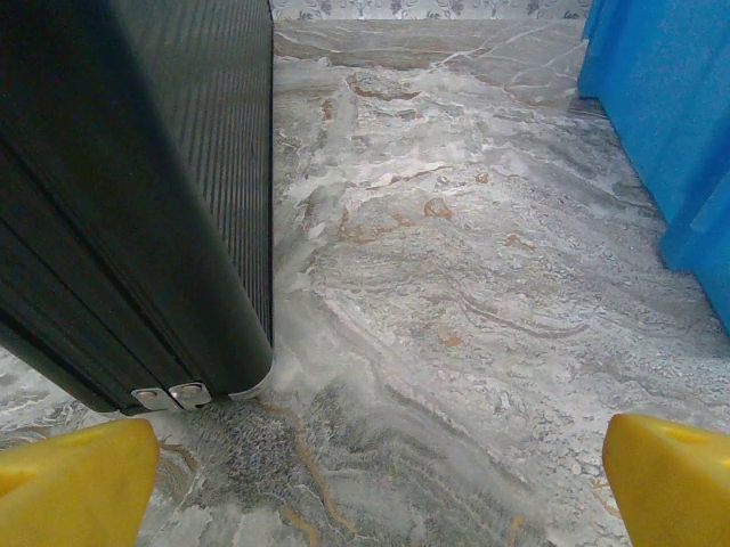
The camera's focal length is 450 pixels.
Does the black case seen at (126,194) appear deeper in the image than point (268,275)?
No.
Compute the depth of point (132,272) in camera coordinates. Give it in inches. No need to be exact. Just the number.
4
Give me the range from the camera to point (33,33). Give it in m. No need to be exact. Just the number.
0.06
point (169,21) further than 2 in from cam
Yes.
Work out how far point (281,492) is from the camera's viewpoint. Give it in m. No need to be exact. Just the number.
0.15
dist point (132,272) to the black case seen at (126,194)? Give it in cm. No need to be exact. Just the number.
2
